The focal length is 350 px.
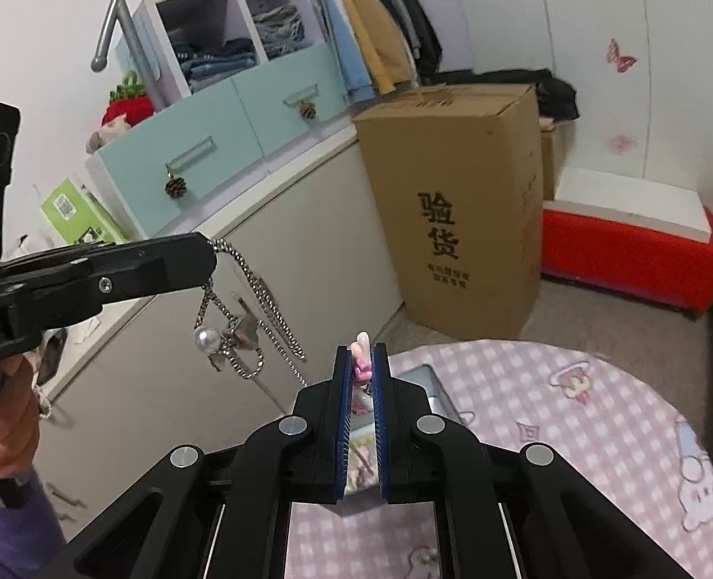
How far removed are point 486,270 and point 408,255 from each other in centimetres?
27.5

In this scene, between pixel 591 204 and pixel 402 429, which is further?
pixel 591 204

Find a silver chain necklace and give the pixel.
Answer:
[244,317]

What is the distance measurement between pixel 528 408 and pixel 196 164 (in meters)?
0.807

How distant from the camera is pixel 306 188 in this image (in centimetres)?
86.8

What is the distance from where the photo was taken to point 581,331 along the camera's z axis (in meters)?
1.099

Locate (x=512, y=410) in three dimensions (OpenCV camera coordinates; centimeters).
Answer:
(16.3, 12.9, 32.4)

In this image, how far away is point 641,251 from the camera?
89.9 cm

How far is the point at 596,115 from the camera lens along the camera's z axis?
0.986 m

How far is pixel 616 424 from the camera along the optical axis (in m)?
0.262

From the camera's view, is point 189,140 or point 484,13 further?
point 484,13

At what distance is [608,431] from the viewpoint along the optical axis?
0.859ft

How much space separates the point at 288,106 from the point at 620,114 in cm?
121.6

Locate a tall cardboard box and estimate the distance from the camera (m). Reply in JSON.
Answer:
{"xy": [454, 215], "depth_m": 0.909}

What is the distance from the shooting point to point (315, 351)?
1058mm

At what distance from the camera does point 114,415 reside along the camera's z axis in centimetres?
59.3

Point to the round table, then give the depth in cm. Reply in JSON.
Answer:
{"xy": [617, 406], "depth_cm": 27.5}

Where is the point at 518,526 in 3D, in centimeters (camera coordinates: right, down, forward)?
(3.5, 5.3, 5.7)

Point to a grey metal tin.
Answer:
[435,387]

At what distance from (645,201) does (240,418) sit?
153.0 centimetres

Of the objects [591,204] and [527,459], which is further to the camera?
[591,204]
